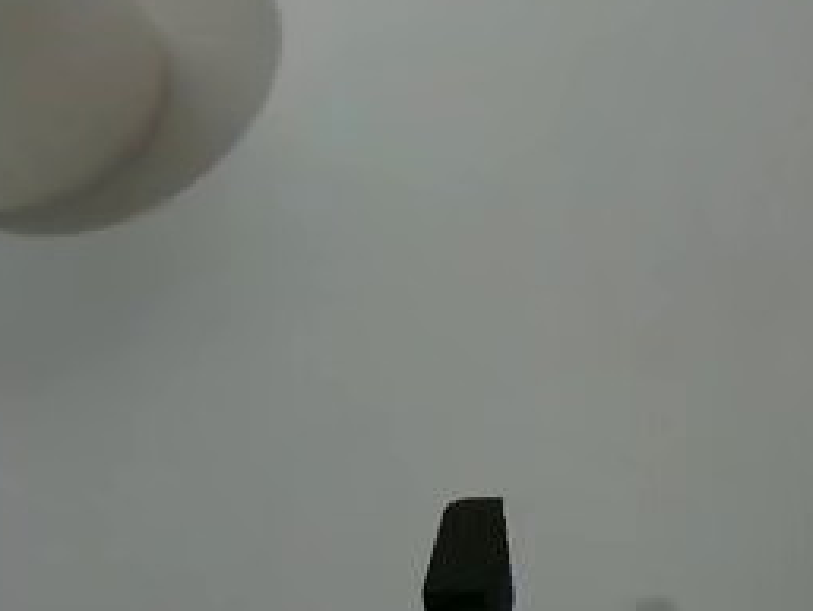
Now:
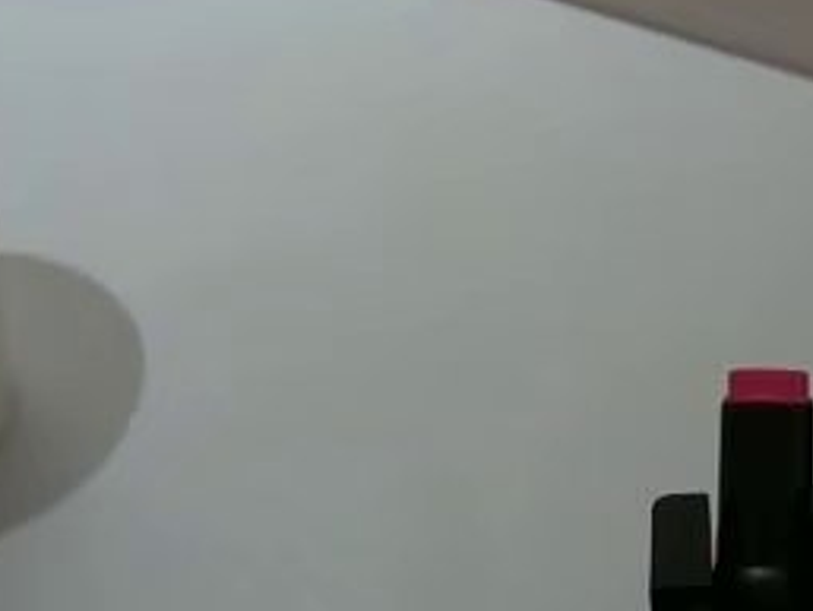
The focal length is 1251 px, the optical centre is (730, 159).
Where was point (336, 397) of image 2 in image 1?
[472, 10]
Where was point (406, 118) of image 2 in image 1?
out of view
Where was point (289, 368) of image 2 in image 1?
out of view
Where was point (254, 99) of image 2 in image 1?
out of view
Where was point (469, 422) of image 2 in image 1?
[611, 11]
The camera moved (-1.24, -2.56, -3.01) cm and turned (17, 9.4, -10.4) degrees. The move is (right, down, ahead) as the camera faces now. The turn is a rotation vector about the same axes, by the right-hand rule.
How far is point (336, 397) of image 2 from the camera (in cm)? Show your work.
Same point in image 1: (472, 10)
Lens distortion: small
Corrected for the turn = (472, 10) rotated by (-17, -9.4, 10.4) degrees = (246, 318)
Shift in x = 246 - 336 = -90 px
Pixels from centre = 246 - 730 = -484 px
Depth = (focal length · move right - pixels from centre · move ahead) / shift = (1251 · (-1.24) - (-484) · (-3.01)) / (-90) = (-1551.24 - 1456.84) / (-90) = -3008.08 / (-90) = 33.4 cm
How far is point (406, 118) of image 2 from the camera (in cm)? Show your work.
Same point in image 1: out of view, so can't triangulate
Estimated depth ≈ 41.4 cm
